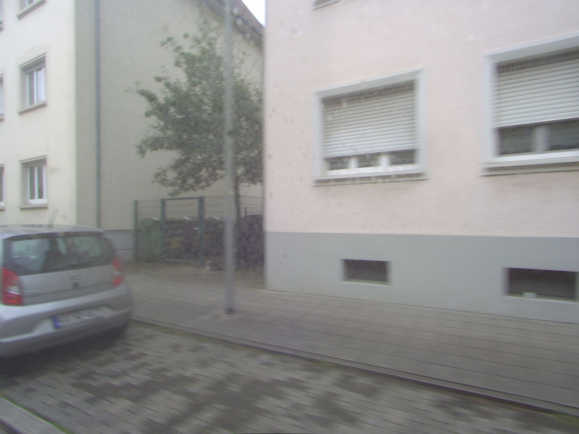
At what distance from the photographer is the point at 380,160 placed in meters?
6.13

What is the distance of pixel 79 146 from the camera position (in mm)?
10039

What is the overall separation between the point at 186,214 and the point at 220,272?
16.6 feet

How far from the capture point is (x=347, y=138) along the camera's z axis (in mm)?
6382

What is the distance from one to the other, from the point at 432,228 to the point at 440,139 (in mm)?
1289

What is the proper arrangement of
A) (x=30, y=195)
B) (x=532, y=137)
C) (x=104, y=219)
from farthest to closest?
(x=30, y=195), (x=104, y=219), (x=532, y=137)

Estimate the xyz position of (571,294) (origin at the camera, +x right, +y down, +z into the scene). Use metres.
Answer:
(3.70, 0.98, 4.84)

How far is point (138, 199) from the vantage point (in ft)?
38.5

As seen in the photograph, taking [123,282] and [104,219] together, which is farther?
[104,219]

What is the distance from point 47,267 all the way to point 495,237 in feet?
18.8

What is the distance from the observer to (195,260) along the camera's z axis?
39.0ft

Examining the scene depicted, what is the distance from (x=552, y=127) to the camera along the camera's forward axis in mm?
5079

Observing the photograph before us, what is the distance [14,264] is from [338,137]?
16.7 ft

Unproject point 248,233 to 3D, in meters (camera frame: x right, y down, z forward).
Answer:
(-1.31, 0.50, 11.18)

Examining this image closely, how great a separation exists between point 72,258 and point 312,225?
12.6ft

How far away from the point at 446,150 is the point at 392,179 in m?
0.86

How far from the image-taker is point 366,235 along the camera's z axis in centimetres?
598

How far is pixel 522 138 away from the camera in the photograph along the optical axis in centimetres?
524

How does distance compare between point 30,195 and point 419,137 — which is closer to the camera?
point 419,137

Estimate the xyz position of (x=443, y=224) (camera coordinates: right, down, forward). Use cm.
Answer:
(231, 10, 545)

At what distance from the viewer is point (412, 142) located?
585 centimetres

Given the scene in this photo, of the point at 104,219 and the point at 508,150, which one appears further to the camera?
the point at 104,219

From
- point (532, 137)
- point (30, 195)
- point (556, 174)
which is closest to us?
point (556, 174)
